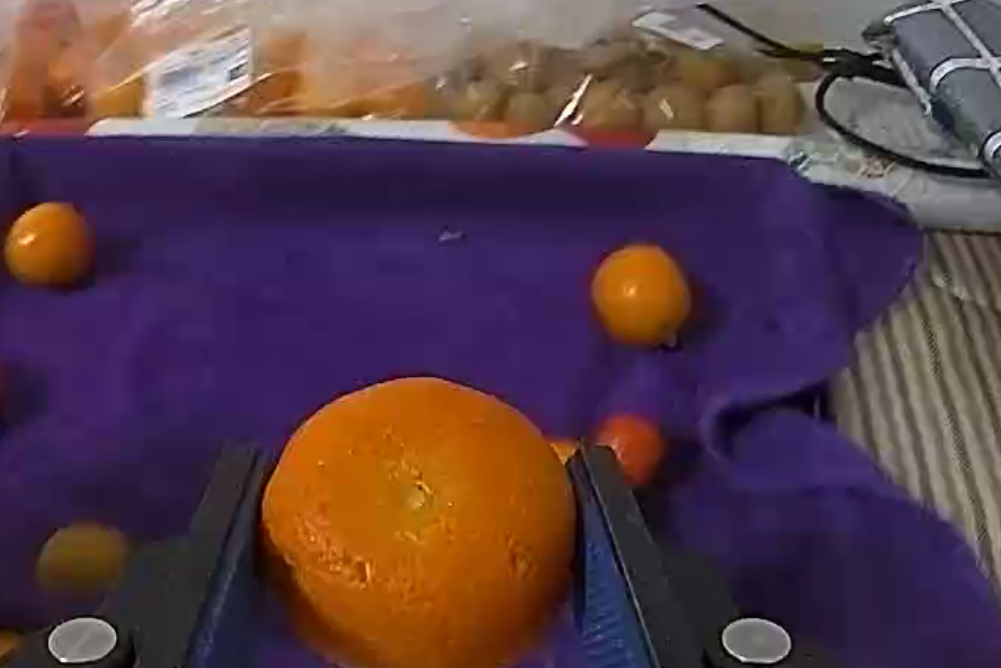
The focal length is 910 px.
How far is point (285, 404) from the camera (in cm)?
28.5
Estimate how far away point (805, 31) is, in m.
0.38
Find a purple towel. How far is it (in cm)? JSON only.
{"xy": [266, 276], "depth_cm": 33.5}
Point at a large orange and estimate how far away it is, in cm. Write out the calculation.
Position in the image: (413, 508)
Opposite edges: (278, 461), (559, 601)
Span in the image = sqrt((559 - 278)^2 + (601 - 461)^2) = 314 px
Real span ≈ 3.7 cm
Distance from the camera = focal length * real span / span in the image = 910 * 3.7 / 314 = 10.7 cm
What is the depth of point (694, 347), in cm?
27.9
